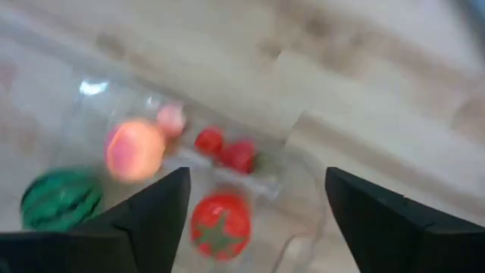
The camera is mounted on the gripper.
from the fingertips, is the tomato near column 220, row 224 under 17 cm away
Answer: Yes
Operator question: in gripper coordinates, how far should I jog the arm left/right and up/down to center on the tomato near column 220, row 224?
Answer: 2.8 cm to the left and 8.0 cm down
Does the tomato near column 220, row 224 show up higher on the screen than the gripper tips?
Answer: No
